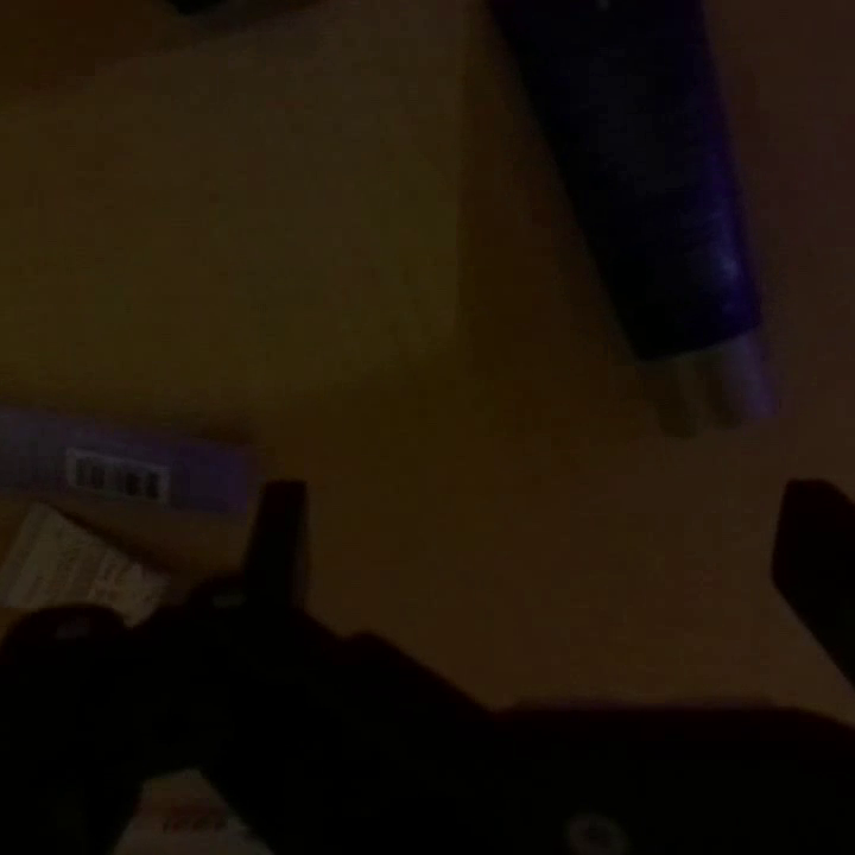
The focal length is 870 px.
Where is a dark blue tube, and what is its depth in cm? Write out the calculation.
Location: (643, 178)
Edge pixels: (579, 227), (735, 164)
Span in the image = sqrt((735 - 579)**2 + (227 - 164)**2) = 168 px
Physical span ~ 3.8 cm
Depth = focal length * physical span / span in the image = 870 * 3.8 / 168 = 19.7 cm
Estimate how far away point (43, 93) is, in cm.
21.8
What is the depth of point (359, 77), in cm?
21.6
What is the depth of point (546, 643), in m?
0.264
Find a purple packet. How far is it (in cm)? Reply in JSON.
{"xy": [61, 448], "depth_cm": 22.8}
